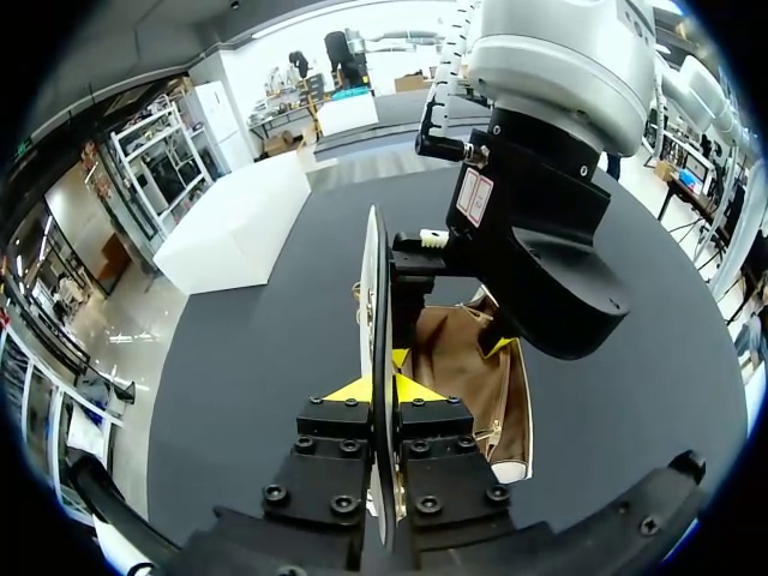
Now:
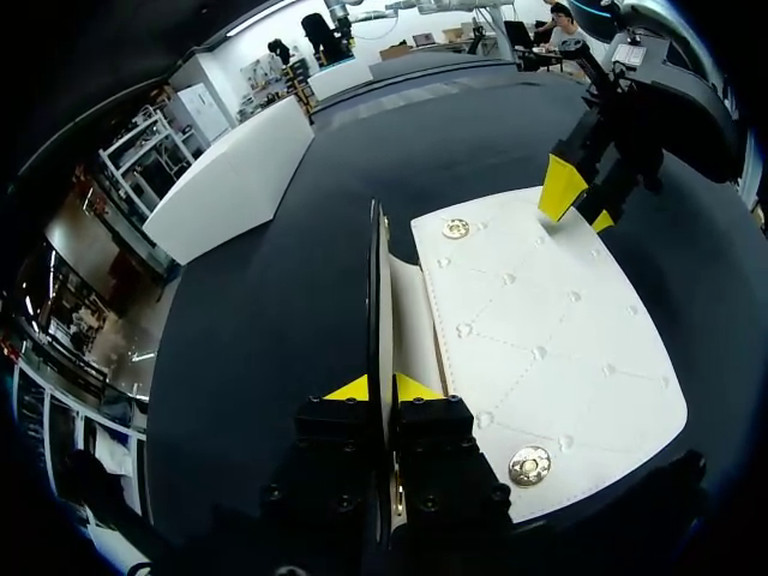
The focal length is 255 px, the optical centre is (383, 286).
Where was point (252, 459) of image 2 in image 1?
[244, 468]
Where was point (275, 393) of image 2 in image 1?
[263, 428]
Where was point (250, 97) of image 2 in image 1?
[263, 103]
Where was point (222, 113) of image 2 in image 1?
[234, 116]
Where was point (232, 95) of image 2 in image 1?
[247, 98]
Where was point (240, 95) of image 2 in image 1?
[255, 99]
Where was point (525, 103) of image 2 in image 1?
hidden
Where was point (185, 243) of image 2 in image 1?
[190, 282]
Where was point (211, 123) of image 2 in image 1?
[222, 124]
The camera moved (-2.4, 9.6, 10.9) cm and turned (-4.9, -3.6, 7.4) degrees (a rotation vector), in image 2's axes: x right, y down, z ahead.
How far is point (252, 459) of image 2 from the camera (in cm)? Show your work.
Match in image 1: (244, 468)
Lens distortion: too large to triangulate
Depth by eye ~ 17.5 cm
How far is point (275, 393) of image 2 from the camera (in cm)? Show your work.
Match in image 1: (263, 428)
Lens distortion: too large to triangulate
Depth by eye ~ 21.1 cm
